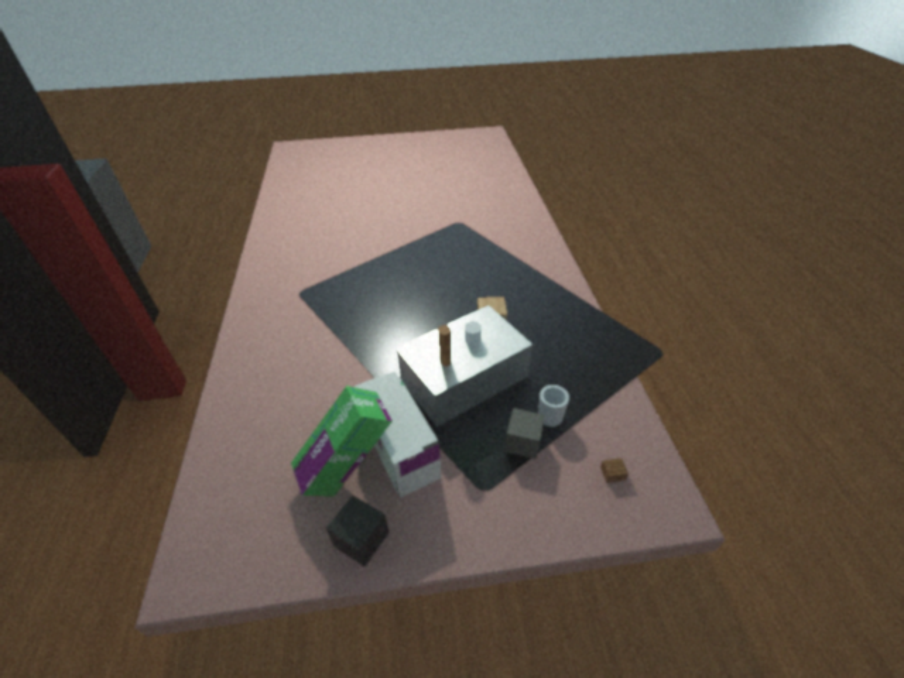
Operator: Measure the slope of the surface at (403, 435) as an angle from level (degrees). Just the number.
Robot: 0
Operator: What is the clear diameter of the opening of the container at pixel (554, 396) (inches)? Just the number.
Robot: 1.0
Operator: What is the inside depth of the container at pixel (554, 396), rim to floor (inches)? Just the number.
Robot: 1.4
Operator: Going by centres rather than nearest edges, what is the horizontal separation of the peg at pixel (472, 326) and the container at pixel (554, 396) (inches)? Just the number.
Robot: 4.6
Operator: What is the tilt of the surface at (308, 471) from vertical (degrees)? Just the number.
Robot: 42
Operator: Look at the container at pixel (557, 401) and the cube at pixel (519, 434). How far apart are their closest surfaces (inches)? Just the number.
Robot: 0.5
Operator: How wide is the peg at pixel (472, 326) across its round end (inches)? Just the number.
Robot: 0.8
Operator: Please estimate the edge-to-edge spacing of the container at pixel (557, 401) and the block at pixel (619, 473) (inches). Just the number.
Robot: 2.6
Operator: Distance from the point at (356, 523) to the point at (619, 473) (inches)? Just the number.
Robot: 10.6
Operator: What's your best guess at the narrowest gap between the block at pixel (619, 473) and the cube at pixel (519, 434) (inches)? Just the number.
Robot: 2.7
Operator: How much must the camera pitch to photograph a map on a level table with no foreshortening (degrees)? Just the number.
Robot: 46
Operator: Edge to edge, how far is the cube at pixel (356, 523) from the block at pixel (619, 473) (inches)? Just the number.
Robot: 9.0
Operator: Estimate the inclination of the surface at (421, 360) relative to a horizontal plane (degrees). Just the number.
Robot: 0
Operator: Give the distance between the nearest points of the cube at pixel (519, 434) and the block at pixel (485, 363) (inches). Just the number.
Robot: 1.9
